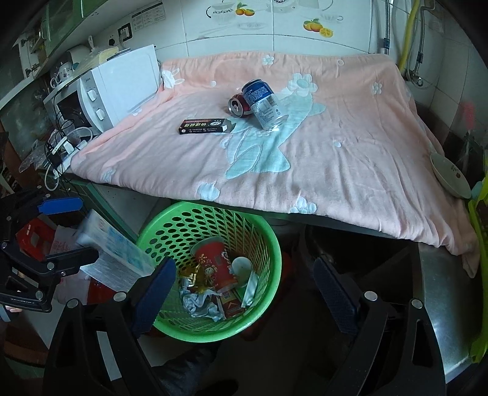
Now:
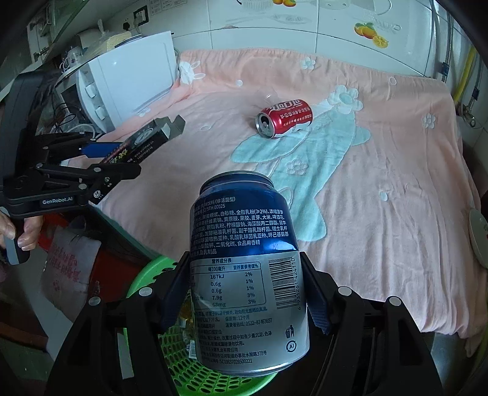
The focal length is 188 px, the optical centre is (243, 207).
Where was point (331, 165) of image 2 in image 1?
[290, 128]
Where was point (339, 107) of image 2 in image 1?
[297, 91]
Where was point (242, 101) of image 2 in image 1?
[217, 96]
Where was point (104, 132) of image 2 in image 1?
[101, 132]
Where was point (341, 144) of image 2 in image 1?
[299, 115]
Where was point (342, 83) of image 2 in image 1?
[297, 71]
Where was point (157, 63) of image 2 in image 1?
[145, 71]
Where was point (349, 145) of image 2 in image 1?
[306, 115]
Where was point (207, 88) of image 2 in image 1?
[187, 90]
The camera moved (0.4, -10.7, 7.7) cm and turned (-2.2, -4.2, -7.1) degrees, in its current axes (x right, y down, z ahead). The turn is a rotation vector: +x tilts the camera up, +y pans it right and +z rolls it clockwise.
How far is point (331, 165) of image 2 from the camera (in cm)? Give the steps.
In image 1: (290, 128)
Lens distortion: too large to triangulate
Depth by eye ≈ 30.6 cm
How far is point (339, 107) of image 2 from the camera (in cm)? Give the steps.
In image 1: (297, 91)
Lens distortion: too large to triangulate
Depth by eye ≈ 42.8 cm
